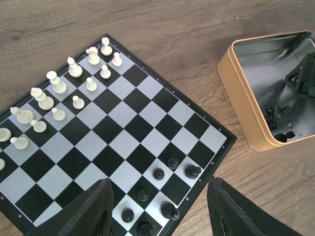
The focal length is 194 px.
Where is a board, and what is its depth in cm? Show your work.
Location: (137, 128)
Endpoints: (21, 98), (178, 223)
Apparent size = √((178 - 21)² + (223 - 98)²) = 201 px
Actual size ≈ 28.2 cm
Distance = focal length · actual size / apparent size = 194 · 28.2 / 201 = 27.2 cm
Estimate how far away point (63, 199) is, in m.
0.241
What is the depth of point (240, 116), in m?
0.325
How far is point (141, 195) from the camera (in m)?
0.249
